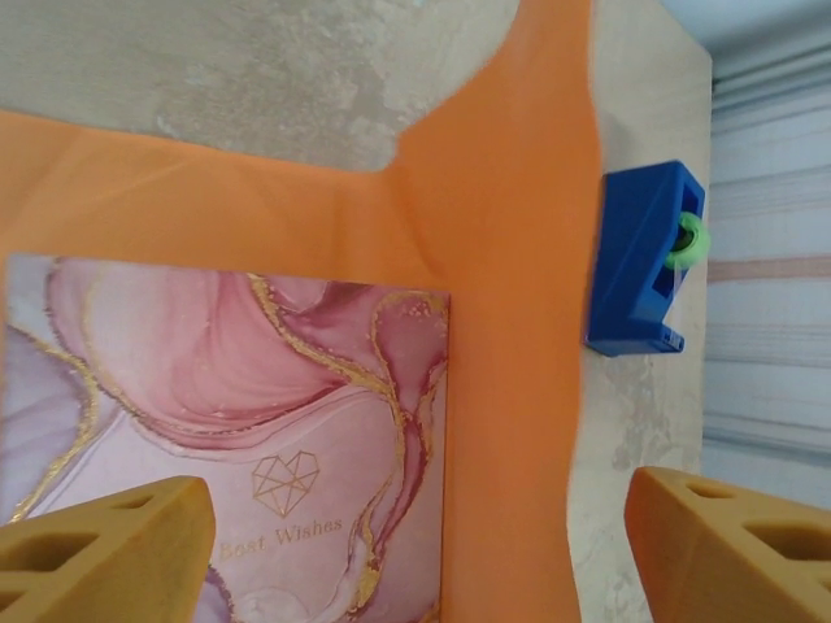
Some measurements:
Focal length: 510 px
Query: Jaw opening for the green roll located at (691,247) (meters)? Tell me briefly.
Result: The green roll located at (691,247) measures 0.027 m across.
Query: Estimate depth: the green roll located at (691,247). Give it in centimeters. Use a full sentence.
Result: The z-distance from the camera to the green roll located at (691,247) is 38.9 cm.
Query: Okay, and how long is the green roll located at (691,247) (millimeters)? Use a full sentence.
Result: A ruler laid along the green roll located at (691,247) would read about 41 mm.
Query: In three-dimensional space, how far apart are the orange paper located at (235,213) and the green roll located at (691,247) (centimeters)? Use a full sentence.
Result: The green roll located at (691,247) lies at a distance from the orange paper located at (235,213) of about 33.7 cm.
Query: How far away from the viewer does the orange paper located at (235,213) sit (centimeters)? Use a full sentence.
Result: In camera coordinates, the orange paper located at (235,213) has a depth of 22.8 cm.
